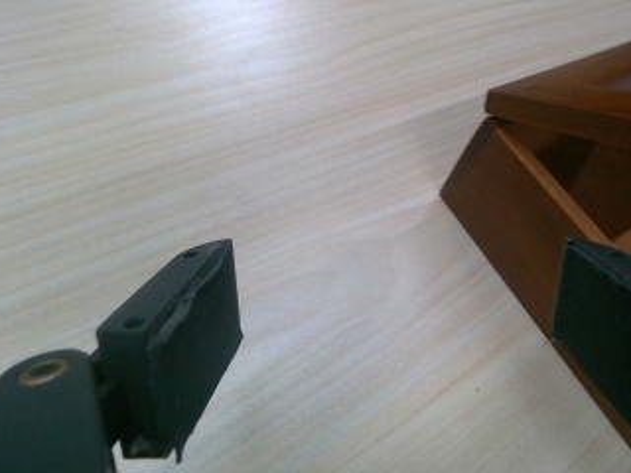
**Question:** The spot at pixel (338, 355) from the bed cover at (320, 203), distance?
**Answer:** bed cover not visible

**Question:** The spot at pixel (4, 294) is how far from the spot at pixel (630, 336)?
**Answer:** 189 millimetres

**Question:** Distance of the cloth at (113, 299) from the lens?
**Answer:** no cloth in view

**Question:** Which object has the greater depth, the spot at pixel (188, 385) or the spot at pixel (521, 357)?
**Answer:** the spot at pixel (521, 357)

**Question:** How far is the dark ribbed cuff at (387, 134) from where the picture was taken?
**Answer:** not found

**Question:** At which pixel can you see any box wall, and how far away, in mm?
**Answer:** (517, 225), 162 millimetres

